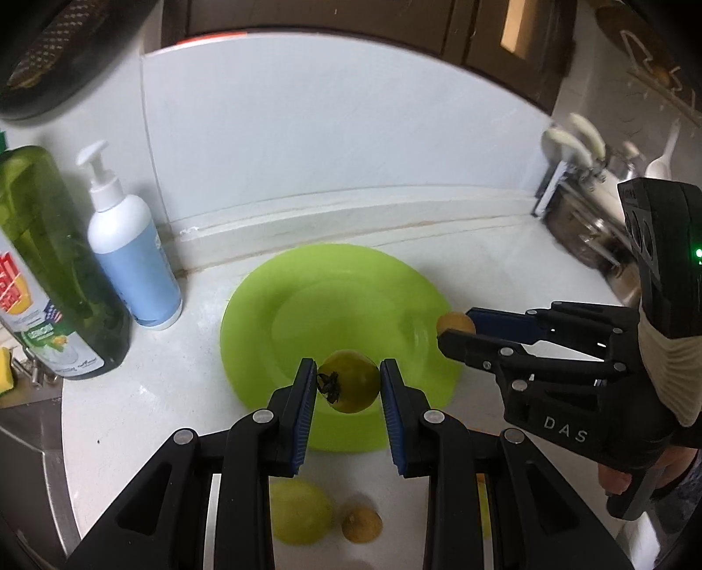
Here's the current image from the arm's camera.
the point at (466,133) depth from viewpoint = 31 cm
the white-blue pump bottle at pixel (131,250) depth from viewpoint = 15 cm
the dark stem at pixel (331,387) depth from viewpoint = 11 cm
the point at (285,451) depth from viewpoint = 7 cm
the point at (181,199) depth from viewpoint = 23 cm
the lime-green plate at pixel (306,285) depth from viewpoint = 28 cm
